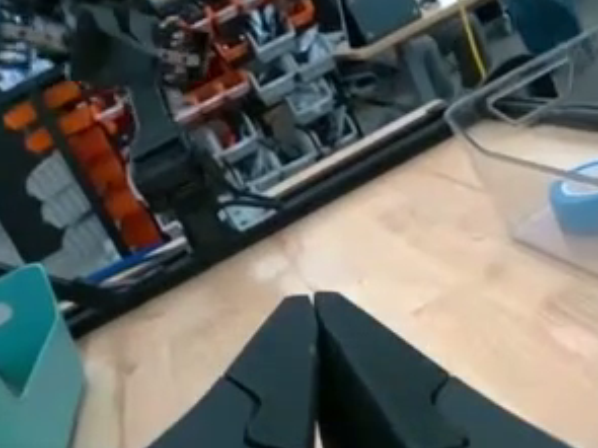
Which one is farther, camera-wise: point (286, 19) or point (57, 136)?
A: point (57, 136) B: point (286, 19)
A

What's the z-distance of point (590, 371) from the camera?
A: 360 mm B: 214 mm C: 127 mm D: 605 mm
A

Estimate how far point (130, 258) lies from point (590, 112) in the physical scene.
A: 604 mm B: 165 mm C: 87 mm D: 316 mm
A

